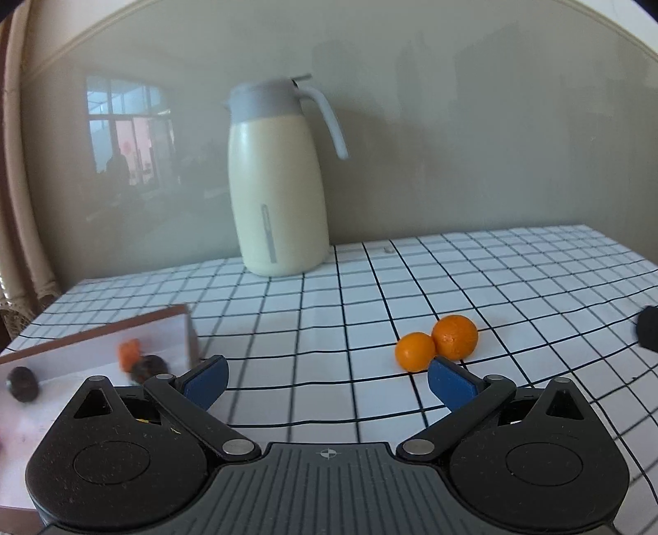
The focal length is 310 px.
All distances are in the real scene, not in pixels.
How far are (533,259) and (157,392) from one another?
480 mm

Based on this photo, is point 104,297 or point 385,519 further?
point 104,297

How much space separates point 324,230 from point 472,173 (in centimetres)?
29.3

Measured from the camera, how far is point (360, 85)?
419mm

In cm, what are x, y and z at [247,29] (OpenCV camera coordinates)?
(-13.5, -42.3, 36.8)

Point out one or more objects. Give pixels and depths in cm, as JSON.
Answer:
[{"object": "grey lid", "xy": [266, 101], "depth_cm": 33.4}]

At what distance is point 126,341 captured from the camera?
10.36 inches

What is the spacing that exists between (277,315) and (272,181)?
0.551 ft

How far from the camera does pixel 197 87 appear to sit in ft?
1.337

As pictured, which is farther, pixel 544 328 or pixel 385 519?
pixel 544 328

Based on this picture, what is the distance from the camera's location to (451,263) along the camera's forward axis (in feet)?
1.329

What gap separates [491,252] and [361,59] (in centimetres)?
37.4

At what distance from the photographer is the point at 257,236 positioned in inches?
15.56

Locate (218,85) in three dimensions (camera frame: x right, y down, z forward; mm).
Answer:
(-184, -329, 410)

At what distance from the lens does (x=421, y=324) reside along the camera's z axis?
11.48 inches

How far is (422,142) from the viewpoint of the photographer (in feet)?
1.509

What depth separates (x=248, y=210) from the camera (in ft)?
1.262

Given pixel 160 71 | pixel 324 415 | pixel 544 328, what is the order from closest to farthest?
pixel 324 415
pixel 544 328
pixel 160 71
